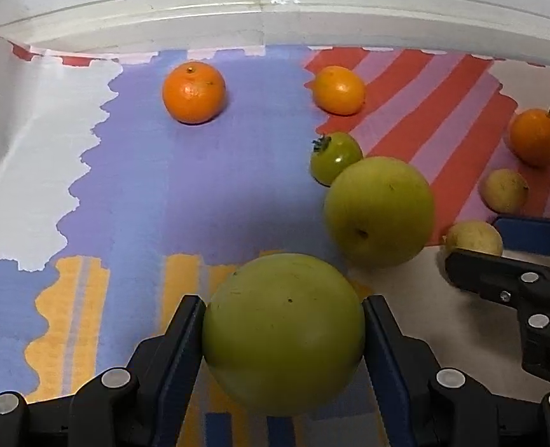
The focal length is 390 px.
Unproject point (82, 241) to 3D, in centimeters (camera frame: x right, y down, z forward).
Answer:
(-9.9, 1.0, 18.5)

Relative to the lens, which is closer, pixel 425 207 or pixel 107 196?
pixel 425 207

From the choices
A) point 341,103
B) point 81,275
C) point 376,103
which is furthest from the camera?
point 376,103

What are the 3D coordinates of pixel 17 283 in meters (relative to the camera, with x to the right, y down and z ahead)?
(-0.131, 0.032, 0.167)

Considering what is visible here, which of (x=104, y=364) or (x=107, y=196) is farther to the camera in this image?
(x=107, y=196)

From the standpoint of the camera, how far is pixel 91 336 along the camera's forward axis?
153 millimetres

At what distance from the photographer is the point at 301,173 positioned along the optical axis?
0.704 feet

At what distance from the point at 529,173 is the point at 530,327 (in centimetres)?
16.8

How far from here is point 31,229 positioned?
7.42 inches

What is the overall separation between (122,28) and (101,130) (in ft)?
0.307

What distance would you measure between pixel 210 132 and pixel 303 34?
12.2 centimetres

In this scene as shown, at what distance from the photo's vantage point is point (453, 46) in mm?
291

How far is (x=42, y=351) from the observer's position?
146 mm

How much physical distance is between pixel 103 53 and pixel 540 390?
0.365m

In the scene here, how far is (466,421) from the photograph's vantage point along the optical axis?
2.41 inches

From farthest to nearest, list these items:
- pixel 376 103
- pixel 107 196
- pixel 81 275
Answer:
pixel 376 103, pixel 107 196, pixel 81 275

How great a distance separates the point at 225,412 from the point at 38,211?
0.154 meters

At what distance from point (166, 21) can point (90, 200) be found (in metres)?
0.157

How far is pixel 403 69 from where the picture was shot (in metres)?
0.286

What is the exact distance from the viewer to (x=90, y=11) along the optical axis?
0.259 meters

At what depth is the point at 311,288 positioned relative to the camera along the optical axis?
0.099 meters

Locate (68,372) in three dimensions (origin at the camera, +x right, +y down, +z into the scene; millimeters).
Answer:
(-88, 64, 141)

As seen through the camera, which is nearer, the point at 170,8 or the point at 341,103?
the point at 341,103
